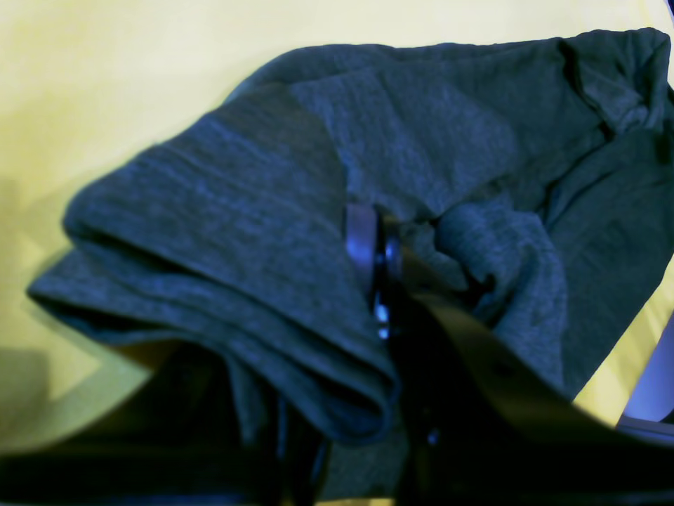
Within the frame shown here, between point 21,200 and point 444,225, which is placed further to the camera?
point 444,225

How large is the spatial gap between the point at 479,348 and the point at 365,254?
3.9cm

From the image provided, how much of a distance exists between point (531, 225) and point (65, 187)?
163mm

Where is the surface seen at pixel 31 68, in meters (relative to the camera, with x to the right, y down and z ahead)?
(-0.083, -0.050, 0.104)

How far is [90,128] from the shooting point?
111mm

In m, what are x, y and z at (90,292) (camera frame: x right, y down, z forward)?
(-0.054, 0.009, 0.084)

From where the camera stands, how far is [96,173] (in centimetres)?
11.0

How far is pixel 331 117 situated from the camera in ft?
0.42

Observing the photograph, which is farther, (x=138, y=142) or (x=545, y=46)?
(x=545, y=46)

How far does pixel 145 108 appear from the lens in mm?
120

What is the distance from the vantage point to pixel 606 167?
9.92 inches

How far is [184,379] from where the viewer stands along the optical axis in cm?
7.1

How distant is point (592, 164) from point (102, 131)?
0.27m

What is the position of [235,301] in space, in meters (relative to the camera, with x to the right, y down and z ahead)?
(-0.023, 0.011, 0.085)

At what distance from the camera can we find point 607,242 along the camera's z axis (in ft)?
0.78

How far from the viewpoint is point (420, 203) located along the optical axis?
0.476ft

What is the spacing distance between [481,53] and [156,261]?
20.1cm

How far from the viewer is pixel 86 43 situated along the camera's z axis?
0.11 metres

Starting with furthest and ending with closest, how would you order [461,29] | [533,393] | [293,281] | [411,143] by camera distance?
[461,29] > [411,143] > [293,281] > [533,393]

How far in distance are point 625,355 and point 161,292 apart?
32.5cm

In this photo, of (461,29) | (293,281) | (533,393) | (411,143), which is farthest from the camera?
(461,29)

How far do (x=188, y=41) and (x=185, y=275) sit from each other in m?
0.09

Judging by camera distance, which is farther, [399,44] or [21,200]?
[399,44]
